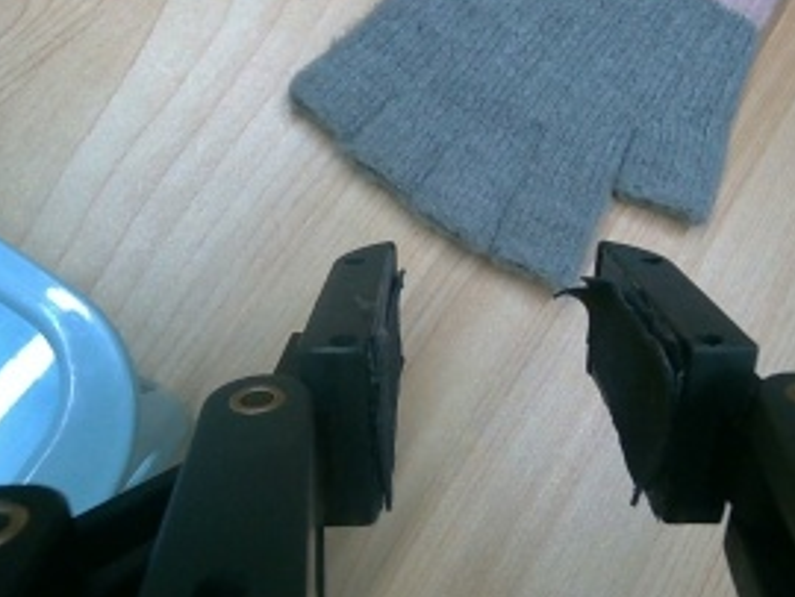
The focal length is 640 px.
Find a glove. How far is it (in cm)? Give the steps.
Pixel: (525, 92)
Edges: (319, 122), (731, 122)
Size in the image = 731 − 319 = 412 px
Actual size ≈ 12.2 cm
Depth = focal length × actual size / size in the image = 640 × 12.2 / 412 = 19.0 cm
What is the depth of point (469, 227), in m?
0.169
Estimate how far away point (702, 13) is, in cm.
20.0
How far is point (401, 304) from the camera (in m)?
0.164
